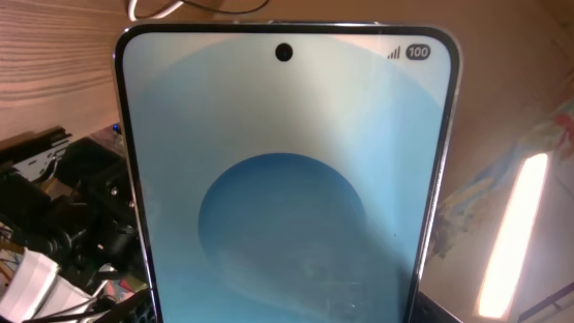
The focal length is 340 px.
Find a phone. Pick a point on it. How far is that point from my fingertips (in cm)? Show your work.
Where the fingertips would meet: at (282, 306), depth ≈ 9.5 cm
Phone: at (287, 115), depth ≈ 7.7 cm
Forward = object depth − fingertip depth = 7.7 − 9.5 = -1.8 cm
Right of the fingertips ≈ 0.1 cm
Down from the fingertips ≈ -5.0 cm
Distance = √(forward² + right² + down²) = √((-1.8)² + 0.1² + (-5.0)²) = 5.3 cm
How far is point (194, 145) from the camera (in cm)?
8.0
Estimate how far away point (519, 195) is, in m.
1.722
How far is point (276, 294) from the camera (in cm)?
9.4
